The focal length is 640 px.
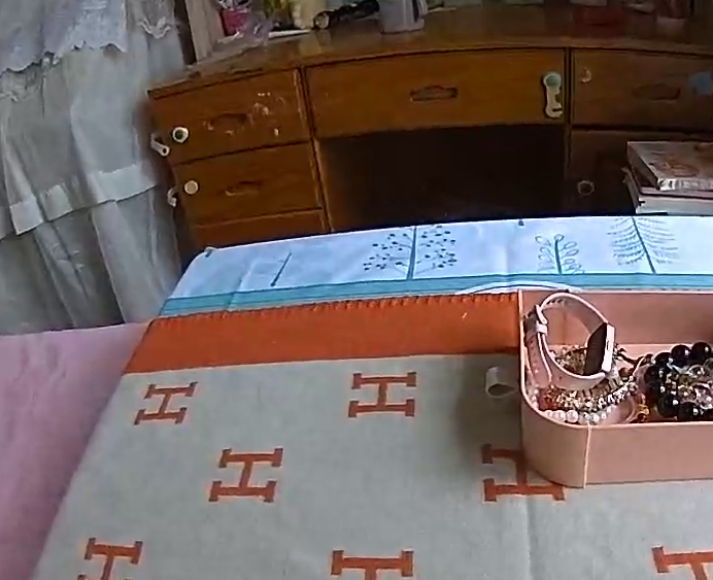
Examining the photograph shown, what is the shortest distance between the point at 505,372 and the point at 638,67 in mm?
914

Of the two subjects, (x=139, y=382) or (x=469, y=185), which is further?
(x=469, y=185)

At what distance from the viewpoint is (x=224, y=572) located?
33.2 centimetres

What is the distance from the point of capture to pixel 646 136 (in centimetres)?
111.1

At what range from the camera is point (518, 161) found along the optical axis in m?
1.474

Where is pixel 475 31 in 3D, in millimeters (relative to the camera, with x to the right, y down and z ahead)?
(207, -525, 1186)

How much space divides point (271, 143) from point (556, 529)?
3.643 ft

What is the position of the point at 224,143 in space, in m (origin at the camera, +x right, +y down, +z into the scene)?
(-0.286, -0.314, 1.306)

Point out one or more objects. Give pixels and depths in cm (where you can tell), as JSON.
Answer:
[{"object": "pink tray", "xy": [663, 449], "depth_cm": 30.2}, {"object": "pearl strand", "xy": [580, 413]}, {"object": "pink-strapped watch", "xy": [570, 346]}]

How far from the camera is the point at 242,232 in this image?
141.8 cm

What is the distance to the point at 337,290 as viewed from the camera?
1.820 ft

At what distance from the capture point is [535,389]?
38.2 cm

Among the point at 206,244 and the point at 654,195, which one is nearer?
the point at 654,195

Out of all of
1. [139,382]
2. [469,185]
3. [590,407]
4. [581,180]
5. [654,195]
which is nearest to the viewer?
[590,407]

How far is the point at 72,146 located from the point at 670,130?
47.61 inches

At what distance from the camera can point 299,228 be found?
4.552 ft

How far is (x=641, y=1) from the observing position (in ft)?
4.181

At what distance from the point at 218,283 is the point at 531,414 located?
37.5cm
